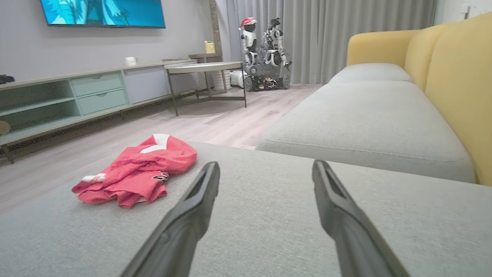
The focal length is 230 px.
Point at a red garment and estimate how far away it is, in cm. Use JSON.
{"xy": [137, 173], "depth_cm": 39.8}
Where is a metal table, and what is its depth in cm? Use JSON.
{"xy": [205, 69], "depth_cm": 218.7}
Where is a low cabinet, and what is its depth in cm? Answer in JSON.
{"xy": [54, 98], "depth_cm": 177.3}
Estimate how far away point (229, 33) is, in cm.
394.5
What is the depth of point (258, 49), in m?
3.699
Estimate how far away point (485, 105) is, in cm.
54.5
